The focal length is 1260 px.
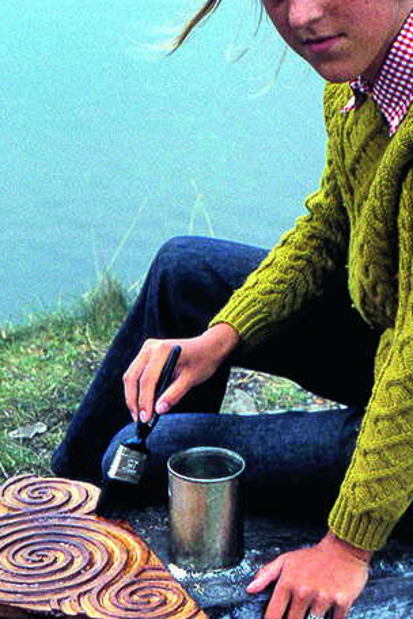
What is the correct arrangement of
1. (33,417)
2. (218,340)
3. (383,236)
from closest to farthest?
(383,236) < (218,340) < (33,417)

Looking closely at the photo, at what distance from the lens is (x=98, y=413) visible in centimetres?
288

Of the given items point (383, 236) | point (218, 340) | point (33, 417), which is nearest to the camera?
point (383, 236)

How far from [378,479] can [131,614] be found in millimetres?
516

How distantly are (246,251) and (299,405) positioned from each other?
5.78ft

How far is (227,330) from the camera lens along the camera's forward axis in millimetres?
2695

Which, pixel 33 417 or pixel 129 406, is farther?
pixel 33 417

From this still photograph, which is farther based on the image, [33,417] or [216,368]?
[33,417]

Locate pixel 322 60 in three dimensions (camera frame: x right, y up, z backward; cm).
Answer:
(20, 43, -218)

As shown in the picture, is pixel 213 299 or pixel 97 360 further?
pixel 97 360

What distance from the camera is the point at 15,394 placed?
4434 mm

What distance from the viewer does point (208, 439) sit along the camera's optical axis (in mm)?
2654

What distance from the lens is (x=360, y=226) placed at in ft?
7.65

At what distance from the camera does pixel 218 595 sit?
7.77 feet

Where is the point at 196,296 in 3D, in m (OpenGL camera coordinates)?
(-0.02, 0.03, -2.88)

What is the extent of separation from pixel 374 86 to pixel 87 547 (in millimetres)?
1045

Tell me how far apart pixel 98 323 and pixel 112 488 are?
2.46m

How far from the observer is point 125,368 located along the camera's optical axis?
2865 mm

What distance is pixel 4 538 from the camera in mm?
2506

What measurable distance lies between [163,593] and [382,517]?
45 centimetres

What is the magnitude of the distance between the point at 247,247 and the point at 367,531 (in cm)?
92

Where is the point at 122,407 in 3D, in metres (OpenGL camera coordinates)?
(-0.19, -0.23, -2.89)

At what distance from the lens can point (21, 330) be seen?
5.29 metres
